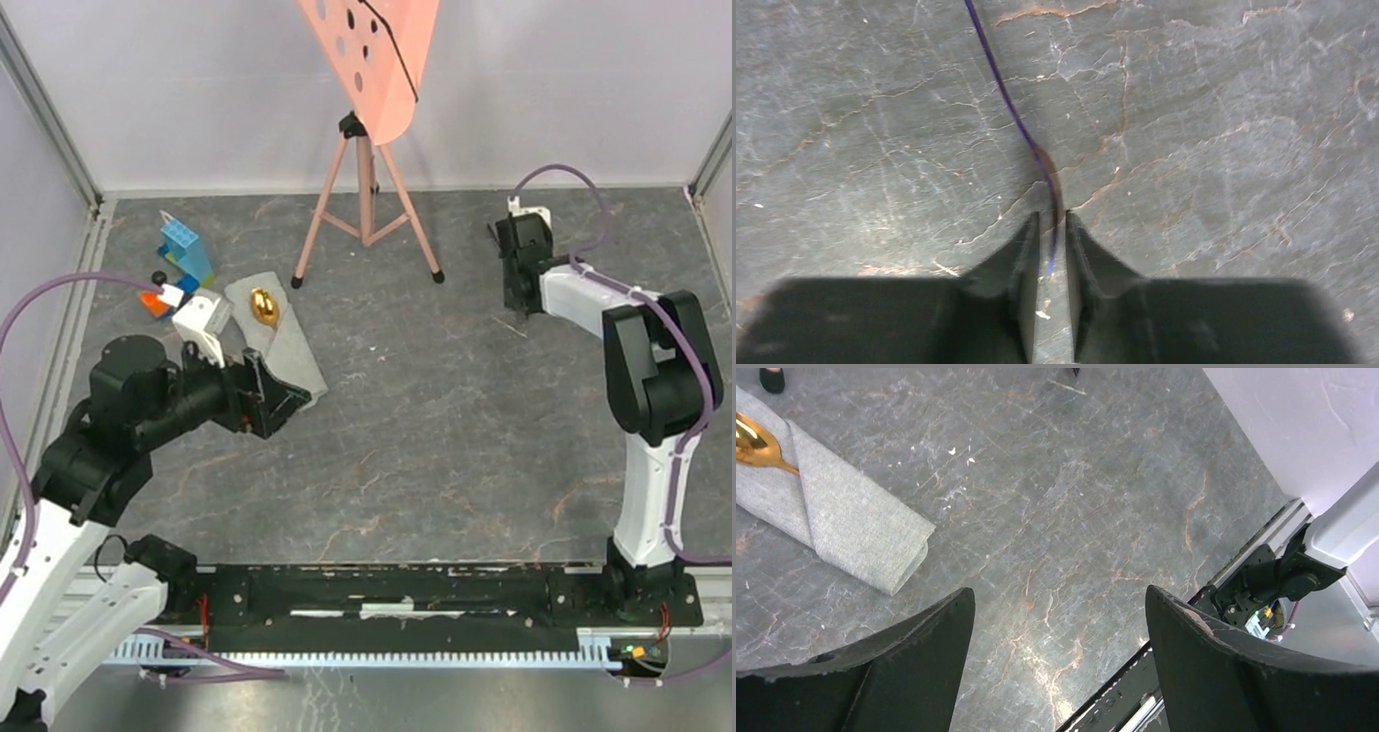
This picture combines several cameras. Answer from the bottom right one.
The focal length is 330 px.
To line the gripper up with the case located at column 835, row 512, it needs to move 21.8 cm to the left.
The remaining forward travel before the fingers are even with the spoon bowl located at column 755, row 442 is 19.1 cm.
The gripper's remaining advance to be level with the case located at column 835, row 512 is 15.0 cm.
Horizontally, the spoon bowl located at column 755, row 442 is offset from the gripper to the left.
